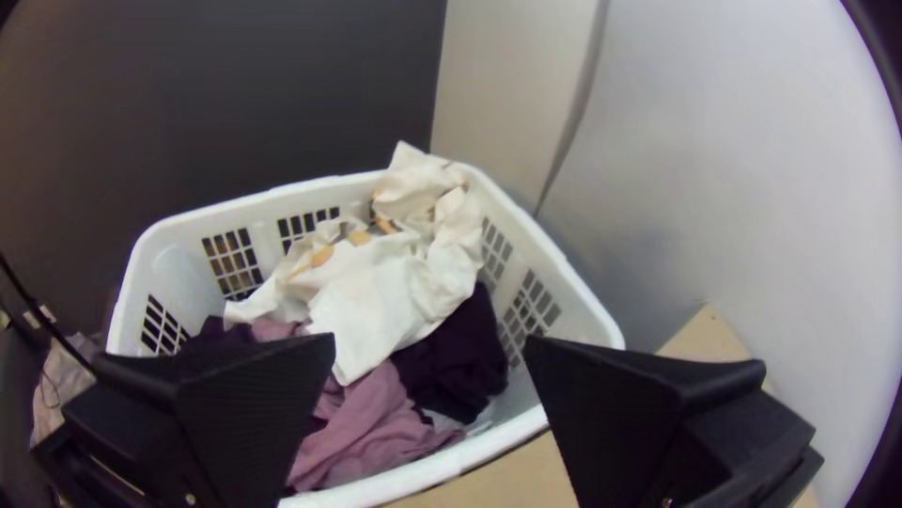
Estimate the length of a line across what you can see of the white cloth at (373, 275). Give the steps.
Real span: about 20.7 cm
Edge pixels: (323, 221), (427, 334)
Span in the image = sqrt((427 - 323)^2 + (334 - 221)^2) = 154 px
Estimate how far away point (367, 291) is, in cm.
36.6
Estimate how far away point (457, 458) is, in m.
0.212
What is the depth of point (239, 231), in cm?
42.0
